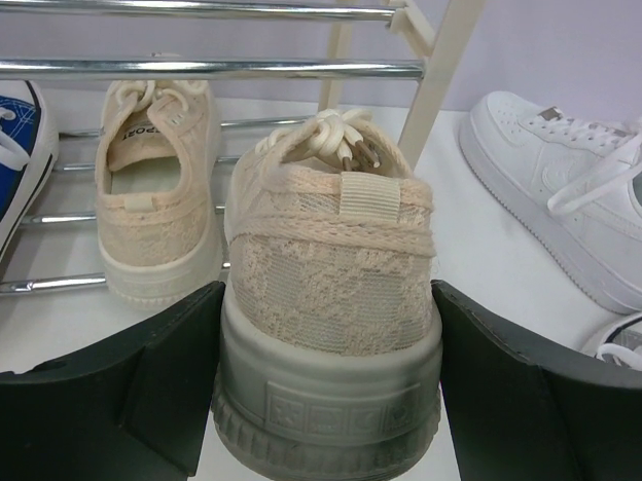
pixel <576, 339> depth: 33 centimetres
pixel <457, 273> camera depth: 36 centimetres
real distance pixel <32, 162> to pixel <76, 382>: 32 centimetres
